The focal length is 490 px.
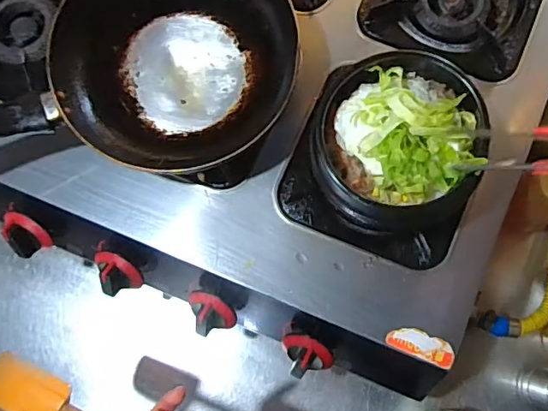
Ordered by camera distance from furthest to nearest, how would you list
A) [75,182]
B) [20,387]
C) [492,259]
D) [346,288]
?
[492,259], [75,182], [346,288], [20,387]

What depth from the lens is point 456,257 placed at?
47.5cm

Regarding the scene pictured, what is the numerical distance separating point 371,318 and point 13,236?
387mm

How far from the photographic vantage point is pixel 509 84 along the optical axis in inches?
20.21

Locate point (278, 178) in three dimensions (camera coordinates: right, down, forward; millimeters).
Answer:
(6, -27, 510)

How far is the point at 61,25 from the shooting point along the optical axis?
506 mm

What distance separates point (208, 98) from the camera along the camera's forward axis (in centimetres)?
51.9

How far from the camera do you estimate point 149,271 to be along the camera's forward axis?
563 mm

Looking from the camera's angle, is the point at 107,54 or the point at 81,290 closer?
the point at 107,54

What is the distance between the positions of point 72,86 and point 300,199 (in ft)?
0.815

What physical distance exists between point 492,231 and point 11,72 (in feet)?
1.836

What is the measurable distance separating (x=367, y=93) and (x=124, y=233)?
0.279m

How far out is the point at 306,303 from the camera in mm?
477

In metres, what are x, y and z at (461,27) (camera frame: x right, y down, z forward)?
(0.210, -0.197, 0.547)

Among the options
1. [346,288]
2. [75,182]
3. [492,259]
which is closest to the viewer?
[346,288]

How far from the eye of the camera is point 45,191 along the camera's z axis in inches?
20.76

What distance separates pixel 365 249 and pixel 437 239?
73 mm

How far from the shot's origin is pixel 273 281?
19.22 inches

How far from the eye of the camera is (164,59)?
531 millimetres

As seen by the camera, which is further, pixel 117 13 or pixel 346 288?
pixel 117 13

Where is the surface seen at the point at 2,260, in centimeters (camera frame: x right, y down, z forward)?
(-35.1, 7.4, 66.9)

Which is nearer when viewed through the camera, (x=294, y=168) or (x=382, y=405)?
(x=294, y=168)

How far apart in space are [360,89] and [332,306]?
0.209 m
